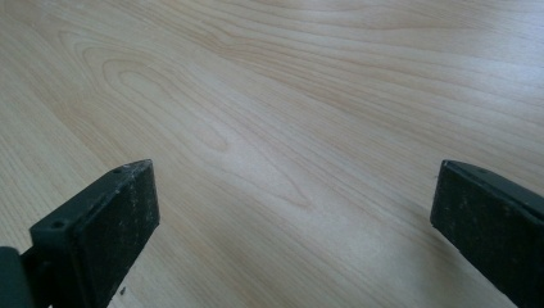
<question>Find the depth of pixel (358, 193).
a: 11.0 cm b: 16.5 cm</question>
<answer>a: 11.0 cm</answer>
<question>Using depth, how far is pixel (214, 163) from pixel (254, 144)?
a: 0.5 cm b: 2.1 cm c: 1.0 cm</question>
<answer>b: 2.1 cm</answer>
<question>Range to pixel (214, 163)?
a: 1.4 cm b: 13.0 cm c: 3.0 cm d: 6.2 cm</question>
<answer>b: 13.0 cm</answer>
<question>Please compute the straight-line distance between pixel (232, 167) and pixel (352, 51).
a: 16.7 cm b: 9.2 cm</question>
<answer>b: 9.2 cm</answer>
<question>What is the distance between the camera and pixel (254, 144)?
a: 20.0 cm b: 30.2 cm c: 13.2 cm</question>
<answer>c: 13.2 cm</answer>
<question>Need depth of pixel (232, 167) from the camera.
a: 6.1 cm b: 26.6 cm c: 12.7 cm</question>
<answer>c: 12.7 cm</answer>
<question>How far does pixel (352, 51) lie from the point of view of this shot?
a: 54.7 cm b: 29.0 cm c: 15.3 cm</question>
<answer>c: 15.3 cm</answer>
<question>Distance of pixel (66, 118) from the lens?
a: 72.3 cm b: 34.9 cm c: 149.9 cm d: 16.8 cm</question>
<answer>d: 16.8 cm</answer>
